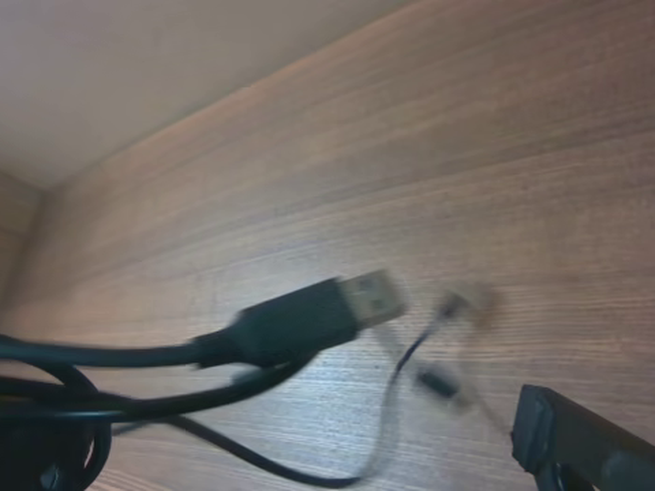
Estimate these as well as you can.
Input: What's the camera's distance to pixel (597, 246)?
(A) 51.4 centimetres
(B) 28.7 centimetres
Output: B
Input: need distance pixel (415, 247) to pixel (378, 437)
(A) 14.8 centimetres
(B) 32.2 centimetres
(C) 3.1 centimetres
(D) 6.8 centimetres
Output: A
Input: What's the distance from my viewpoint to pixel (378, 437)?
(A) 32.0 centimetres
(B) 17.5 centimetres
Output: A
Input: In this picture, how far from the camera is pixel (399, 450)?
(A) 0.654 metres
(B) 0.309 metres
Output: B
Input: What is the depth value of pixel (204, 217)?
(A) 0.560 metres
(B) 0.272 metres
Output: A
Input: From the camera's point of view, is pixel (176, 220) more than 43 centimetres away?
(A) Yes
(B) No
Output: A
